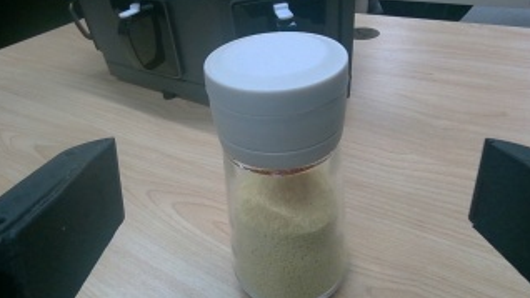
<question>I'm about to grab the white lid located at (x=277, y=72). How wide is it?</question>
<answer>~2.4 in</answer>
